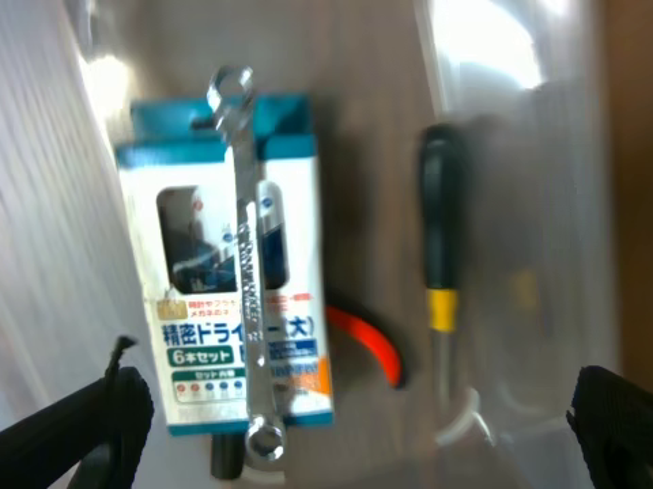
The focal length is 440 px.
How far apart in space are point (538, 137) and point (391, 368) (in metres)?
0.141

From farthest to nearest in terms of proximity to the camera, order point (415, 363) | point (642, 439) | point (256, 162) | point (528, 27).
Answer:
point (415, 363) > point (528, 27) > point (256, 162) > point (642, 439)

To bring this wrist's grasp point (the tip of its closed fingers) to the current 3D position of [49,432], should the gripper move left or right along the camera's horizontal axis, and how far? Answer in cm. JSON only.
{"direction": "left", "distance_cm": 4.9}

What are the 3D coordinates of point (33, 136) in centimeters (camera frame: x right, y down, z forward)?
(-13.5, -5.0, 21.2)

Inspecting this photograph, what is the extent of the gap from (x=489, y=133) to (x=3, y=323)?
0.862 ft

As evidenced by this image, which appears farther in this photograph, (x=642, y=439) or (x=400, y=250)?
(x=400, y=250)

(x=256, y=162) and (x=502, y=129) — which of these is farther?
(x=502, y=129)

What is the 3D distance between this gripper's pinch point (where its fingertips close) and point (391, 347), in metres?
0.142

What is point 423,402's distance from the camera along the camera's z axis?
249 millimetres

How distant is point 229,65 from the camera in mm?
205

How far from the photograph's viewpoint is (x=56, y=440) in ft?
0.238

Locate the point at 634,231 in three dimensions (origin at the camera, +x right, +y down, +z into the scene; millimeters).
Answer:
(168, -7, 227)

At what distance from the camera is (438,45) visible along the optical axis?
0.667ft

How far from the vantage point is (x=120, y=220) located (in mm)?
221

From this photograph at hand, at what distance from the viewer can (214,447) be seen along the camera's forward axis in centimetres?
24.5

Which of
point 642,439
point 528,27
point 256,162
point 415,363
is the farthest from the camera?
point 415,363

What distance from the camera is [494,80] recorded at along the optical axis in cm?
20.7

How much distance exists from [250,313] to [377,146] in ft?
0.325

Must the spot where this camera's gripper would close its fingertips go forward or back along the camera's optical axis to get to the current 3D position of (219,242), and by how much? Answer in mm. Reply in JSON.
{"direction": "forward", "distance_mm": 86}

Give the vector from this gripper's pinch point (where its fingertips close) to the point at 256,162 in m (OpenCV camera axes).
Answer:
(-0.033, -0.066, 0.077)

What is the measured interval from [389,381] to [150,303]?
0.420 feet

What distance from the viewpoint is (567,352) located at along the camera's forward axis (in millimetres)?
244

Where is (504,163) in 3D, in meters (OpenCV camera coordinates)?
(0.090, -0.041, 0.217)

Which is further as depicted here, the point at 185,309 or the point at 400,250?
the point at 400,250

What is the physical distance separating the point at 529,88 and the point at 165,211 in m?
0.177

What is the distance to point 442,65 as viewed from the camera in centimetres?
20.5

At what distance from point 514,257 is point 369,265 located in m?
0.078
